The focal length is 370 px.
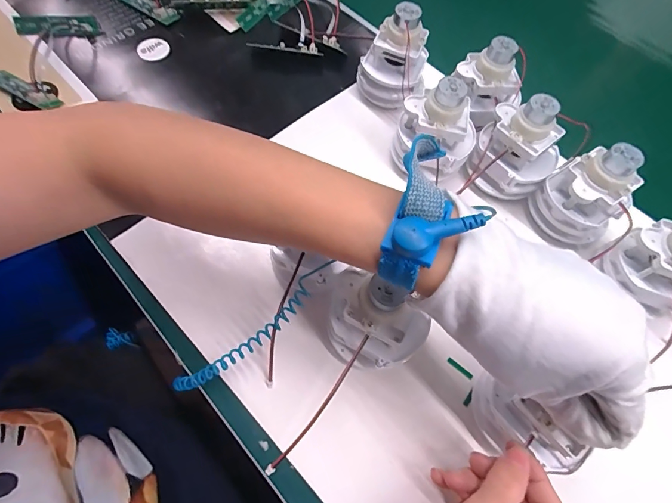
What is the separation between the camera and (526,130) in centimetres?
30.2

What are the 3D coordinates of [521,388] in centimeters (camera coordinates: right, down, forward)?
(8.9, 6.6, 17.8)

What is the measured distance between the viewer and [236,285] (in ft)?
1.01

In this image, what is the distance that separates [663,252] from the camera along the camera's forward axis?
26.7 centimetres

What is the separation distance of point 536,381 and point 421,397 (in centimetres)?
11.7

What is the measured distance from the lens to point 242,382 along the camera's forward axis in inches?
10.58

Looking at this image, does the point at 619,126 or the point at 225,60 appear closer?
the point at 225,60

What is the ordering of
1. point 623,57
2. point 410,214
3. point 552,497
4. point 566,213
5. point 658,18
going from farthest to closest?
point 623,57 → point 658,18 → point 566,213 → point 552,497 → point 410,214

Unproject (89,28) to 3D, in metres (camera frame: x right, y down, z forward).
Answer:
(-0.275, -0.250, 0.413)

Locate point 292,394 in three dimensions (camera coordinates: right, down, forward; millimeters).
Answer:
(-32, 105, 271)

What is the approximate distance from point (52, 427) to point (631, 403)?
35.4 cm

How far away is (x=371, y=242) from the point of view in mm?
164

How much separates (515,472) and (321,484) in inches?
4.83

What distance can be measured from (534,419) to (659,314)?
17.0 centimetres

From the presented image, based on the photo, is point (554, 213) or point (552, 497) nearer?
point (552, 497)

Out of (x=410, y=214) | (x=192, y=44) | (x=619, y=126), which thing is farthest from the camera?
(x=619, y=126)

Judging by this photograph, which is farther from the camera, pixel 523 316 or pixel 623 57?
pixel 623 57

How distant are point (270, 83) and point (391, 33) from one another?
0.16 meters

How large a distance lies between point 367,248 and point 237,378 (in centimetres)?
16.4

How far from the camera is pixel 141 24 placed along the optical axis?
42.9 cm

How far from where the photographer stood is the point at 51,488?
24.0 centimetres

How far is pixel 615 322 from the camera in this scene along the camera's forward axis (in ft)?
0.51

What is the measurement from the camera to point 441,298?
157mm
